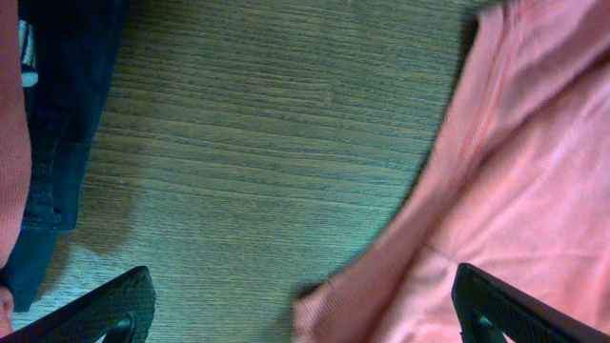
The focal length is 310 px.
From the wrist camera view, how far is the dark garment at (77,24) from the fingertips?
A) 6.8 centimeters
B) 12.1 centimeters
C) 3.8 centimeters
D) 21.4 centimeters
B
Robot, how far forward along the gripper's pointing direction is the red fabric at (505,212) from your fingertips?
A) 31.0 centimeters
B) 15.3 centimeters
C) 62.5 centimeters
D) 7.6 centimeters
D
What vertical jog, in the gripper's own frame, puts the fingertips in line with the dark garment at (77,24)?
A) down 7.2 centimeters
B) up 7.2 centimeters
B
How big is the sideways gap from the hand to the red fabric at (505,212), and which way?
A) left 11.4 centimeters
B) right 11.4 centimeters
B
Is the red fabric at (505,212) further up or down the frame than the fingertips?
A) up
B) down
A
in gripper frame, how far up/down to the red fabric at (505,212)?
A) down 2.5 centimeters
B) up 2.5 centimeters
A
